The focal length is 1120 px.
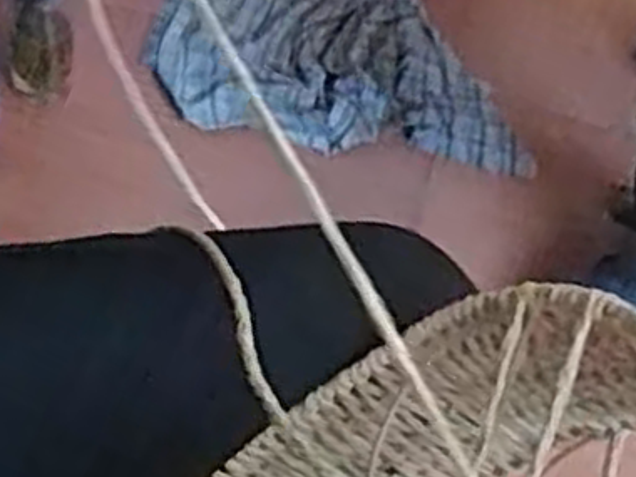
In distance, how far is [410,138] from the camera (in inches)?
46.27

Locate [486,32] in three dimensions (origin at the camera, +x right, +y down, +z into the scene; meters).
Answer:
(0.183, -0.232, 1.318)

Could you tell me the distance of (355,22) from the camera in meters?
1.25

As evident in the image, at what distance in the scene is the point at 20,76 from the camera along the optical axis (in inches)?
43.56

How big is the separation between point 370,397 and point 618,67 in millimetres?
880

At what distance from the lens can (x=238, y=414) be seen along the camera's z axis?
18.02 inches

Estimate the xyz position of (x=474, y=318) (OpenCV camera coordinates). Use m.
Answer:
(0.058, 0.031, 0.446)

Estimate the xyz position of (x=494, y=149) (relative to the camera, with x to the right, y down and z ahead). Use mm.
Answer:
(173, -90, 1184)

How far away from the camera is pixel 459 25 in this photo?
52.37 inches

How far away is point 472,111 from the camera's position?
1.21 m

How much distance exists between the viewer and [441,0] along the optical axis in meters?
1.35

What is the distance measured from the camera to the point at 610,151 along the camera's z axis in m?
1.21

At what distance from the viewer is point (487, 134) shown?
3.921 ft
